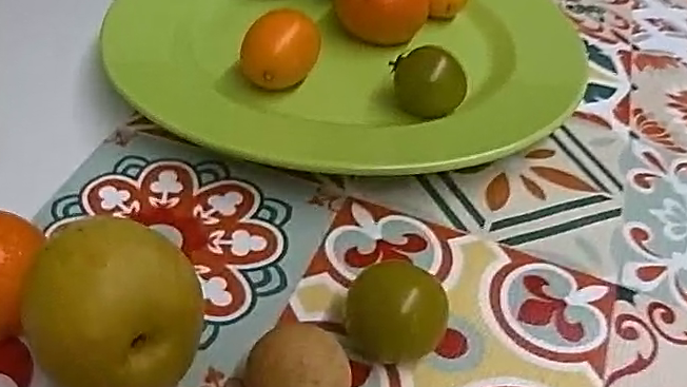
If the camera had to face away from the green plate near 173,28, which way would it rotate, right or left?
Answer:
right
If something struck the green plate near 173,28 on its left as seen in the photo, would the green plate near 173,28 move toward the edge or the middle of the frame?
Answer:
the middle
